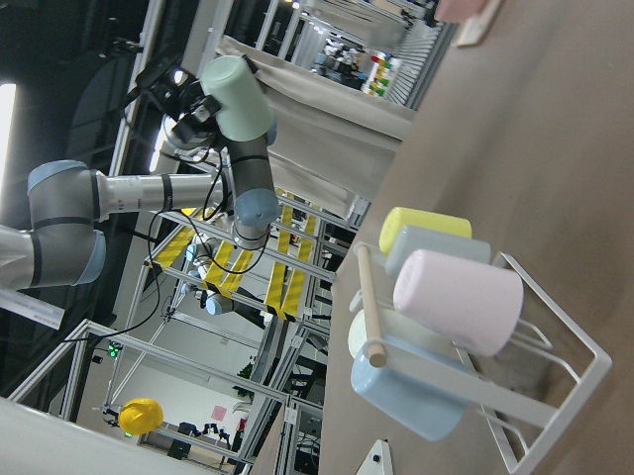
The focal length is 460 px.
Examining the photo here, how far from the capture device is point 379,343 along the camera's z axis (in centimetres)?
35.1

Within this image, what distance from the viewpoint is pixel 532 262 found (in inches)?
19.96

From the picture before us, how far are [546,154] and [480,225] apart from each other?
0.474 feet

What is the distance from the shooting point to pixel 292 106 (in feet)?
6.683

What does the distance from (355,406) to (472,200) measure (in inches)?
18.62

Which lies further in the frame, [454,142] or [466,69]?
[466,69]

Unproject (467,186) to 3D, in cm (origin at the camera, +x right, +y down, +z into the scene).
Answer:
(26.0, -8.7, 80.0)

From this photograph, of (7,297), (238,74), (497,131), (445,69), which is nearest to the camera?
(238,74)

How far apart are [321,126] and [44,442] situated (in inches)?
67.15

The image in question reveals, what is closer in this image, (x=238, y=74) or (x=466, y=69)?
(x=238, y=74)

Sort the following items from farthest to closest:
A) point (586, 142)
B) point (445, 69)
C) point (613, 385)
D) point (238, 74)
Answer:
point (445, 69)
point (238, 74)
point (586, 142)
point (613, 385)

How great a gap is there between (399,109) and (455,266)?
178.4 cm

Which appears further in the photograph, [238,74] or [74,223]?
[74,223]

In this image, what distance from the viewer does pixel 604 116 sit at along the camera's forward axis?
483 mm

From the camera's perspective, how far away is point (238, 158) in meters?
0.801

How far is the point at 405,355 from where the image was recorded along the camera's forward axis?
348 mm

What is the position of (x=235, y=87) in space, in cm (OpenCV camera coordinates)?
(-10.1, -18.1, 55.8)

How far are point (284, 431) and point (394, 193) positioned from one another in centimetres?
109.7

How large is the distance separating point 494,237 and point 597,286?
229 millimetres

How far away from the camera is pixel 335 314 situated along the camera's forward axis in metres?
1.505

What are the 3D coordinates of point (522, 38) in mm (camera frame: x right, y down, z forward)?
(370, -359, 828)

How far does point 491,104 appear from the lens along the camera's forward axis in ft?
2.771

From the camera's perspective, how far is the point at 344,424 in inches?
37.37
